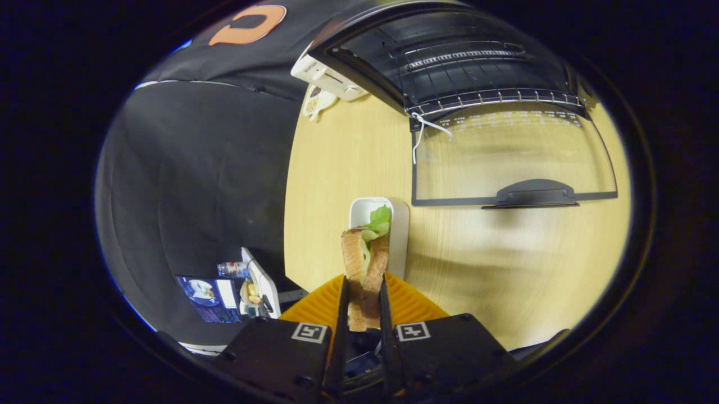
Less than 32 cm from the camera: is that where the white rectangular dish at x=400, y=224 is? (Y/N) Y.
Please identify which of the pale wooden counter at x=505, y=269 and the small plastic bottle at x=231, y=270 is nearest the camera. The pale wooden counter.
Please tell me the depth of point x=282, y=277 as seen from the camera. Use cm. 104.9 cm.
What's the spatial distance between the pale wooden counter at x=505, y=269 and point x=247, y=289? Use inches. 43.3 in.
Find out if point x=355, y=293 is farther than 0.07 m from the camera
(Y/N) Y.
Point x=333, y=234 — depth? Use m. 0.349 m.
